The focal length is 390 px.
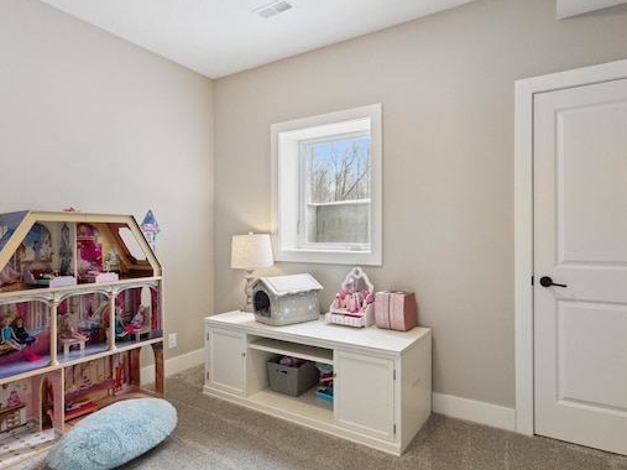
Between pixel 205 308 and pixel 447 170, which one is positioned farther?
pixel 205 308

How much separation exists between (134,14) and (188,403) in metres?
2.64

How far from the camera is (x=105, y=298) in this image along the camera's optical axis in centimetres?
281

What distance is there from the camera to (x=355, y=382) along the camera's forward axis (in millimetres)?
2213

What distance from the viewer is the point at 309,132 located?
10.5 ft

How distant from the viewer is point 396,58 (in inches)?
104

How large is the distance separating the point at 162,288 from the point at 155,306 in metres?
0.16

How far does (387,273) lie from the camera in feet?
8.86

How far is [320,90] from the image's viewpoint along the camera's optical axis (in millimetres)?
3005

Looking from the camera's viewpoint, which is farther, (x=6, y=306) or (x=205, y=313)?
(x=205, y=313)

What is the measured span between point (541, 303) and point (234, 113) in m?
2.85

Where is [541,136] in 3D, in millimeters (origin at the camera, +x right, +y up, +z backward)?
(1294, 559, -2150)

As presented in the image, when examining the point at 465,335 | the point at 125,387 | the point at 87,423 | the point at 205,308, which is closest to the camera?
the point at 87,423

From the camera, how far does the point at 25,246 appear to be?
2377mm

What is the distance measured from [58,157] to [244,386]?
194cm

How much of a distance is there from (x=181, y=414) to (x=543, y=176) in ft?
8.70

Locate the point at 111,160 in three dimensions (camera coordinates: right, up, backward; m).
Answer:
(-1.46, 0.55, -2.87)

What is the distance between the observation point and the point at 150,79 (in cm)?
311

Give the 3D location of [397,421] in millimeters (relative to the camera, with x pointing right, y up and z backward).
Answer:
(448, -986, -2060)

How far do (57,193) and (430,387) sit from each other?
2.73 meters

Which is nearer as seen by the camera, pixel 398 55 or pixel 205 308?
pixel 398 55

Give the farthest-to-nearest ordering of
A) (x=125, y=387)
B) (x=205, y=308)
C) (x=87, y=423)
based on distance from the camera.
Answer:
(x=205, y=308) > (x=125, y=387) > (x=87, y=423)

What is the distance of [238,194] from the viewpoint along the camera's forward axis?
138 inches
